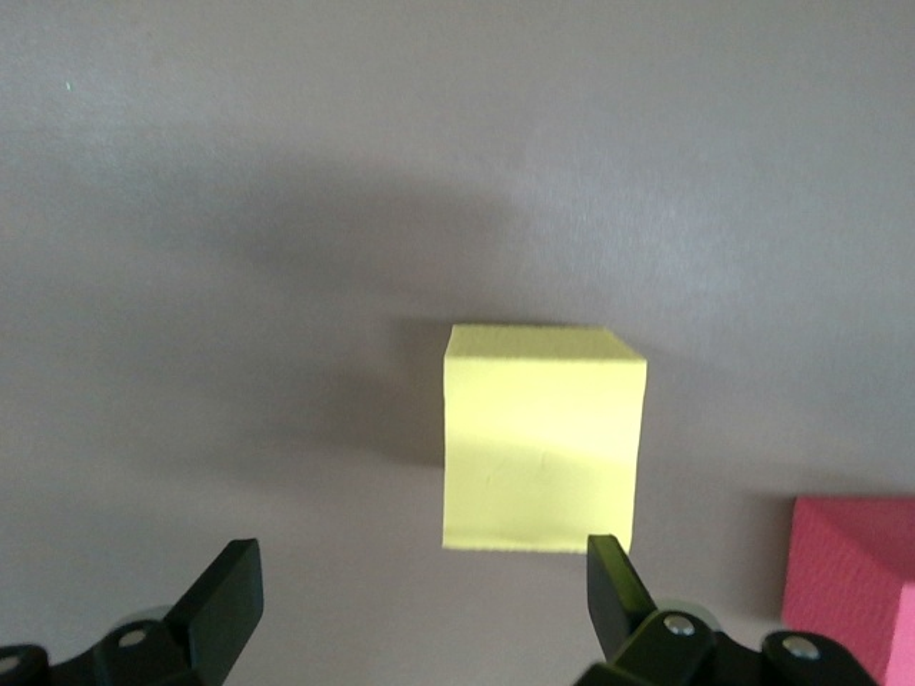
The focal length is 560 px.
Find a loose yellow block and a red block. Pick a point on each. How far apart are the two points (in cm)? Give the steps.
Loose yellow block: pixel (541, 436), depth ≈ 16.3 cm
Red block: pixel (855, 578), depth ≈ 19.4 cm
Offset in the image plane ≈ 12.9 cm
Depth offset = 19.4 − 16.3 = 3.1 cm
Total distance = √(offset in the image plane² + depth offset²) = √(12.9² + 3.1²) = 13.3 cm
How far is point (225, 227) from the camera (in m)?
0.22
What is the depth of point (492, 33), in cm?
19.8
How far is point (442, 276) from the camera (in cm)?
21.6
